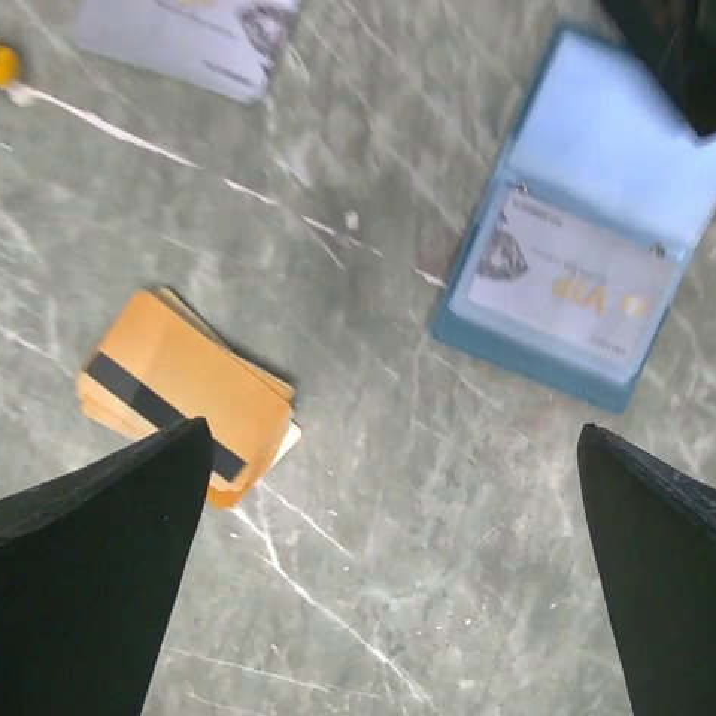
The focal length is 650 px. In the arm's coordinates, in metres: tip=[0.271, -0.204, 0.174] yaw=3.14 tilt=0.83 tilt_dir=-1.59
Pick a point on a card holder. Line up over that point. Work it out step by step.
Card holder: pixel (607, 187)
Spot straight below the gripper: (399, 377)
Gap right in the image ≈ 0.096 m
Gap up in the image ≈ 0.091 m
Image right, in the arm's axes = (cos(yaw), sin(yaw)) = (cos(3.14), sin(3.14)) = (-1.000, 0.002)
Image up, in the arm's axes = (-sin(yaw), cos(yaw)) = (-0.002, -1.000)
Move = gap right × image right + gap up × image up = 0.096 × (-1.000, 0.002) + 0.091 × (-0.002, -1.000) = (-0.096, -0.091) m
New position = tip + move = (0.271, -0.204) + (-0.096, -0.091) = (0.175, -0.295) m
Length of the move = √((-0.096)² + (-0.091)²) = 0.132 m
Lined up before moving (within 0.02 m)? 0.132 ≥ 0.02, so no
